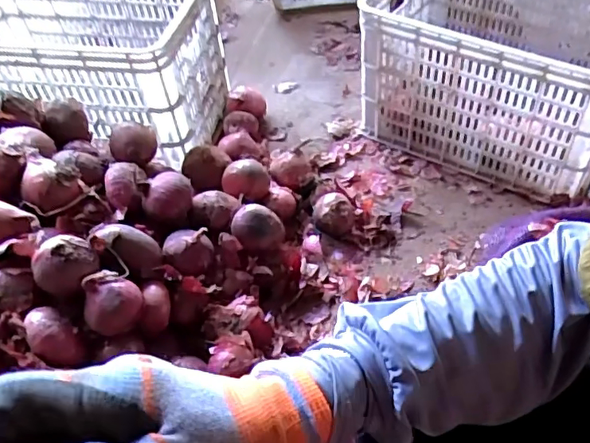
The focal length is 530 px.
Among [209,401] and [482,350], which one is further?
[482,350]

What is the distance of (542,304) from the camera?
0.958 feet

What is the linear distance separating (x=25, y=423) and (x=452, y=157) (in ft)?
3.50

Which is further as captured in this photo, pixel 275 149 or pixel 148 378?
pixel 275 149

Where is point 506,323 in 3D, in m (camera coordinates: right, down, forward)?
(0.123, 0.059, 0.289)

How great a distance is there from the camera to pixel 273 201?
104.1 cm

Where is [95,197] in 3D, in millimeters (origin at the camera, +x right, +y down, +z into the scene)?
(-310, -32, 901)

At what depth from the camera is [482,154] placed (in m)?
1.09

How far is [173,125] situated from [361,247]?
439 mm

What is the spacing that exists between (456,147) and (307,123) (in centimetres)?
36.7

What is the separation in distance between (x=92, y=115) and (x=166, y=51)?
0.690 ft

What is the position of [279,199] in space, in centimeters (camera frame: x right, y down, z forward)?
(-2.5, -3.8, 104.4)

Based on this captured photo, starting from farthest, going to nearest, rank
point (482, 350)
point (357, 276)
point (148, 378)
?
point (357, 276) → point (482, 350) → point (148, 378)

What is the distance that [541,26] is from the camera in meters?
1.16

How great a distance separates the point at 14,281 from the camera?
77.4 cm

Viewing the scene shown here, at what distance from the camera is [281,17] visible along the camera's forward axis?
1.78m

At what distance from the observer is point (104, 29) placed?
55.51 inches

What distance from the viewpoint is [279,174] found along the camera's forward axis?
1117 millimetres

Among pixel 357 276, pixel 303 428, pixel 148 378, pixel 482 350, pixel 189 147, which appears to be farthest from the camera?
pixel 189 147

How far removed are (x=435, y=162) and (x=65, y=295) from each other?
78.3 centimetres

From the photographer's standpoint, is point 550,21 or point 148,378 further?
point 550,21

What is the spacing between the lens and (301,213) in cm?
106.5

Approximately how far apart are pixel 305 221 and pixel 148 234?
315mm
